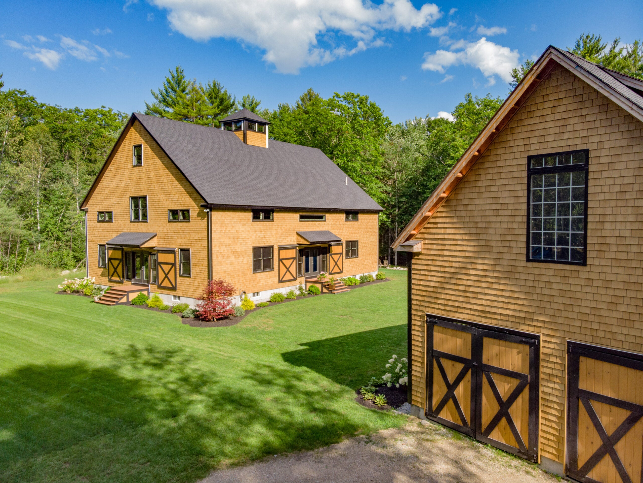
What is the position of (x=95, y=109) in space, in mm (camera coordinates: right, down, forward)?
(-32340, -18841, 54637)

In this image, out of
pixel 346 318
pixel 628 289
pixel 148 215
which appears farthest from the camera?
pixel 148 215

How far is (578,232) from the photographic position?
678 cm

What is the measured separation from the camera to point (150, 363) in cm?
1260

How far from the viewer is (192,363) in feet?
41.2

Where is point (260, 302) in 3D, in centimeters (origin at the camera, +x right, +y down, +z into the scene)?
(-338, 343, 2131)

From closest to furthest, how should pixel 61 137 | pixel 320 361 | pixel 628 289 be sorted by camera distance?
pixel 628 289 < pixel 320 361 < pixel 61 137

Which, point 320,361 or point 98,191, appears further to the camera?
point 98,191

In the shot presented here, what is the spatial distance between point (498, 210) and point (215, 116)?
5228 cm

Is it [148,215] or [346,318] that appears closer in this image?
[346,318]

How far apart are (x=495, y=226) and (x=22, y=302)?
2540cm

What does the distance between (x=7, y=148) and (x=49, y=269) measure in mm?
11770

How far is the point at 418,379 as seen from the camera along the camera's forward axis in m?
9.09

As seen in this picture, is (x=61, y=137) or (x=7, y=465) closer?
(x=7, y=465)

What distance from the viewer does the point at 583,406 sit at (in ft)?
21.6

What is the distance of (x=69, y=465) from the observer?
7188 millimetres

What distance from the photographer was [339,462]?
7355 millimetres

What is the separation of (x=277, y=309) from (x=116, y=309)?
852 cm

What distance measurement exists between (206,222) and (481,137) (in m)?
14.5

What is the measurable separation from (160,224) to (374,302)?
42.1 ft

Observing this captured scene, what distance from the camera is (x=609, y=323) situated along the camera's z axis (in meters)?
6.38

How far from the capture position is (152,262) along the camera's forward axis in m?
21.9

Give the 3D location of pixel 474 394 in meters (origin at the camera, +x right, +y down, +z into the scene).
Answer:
(3.20, 3.19, 7.97)
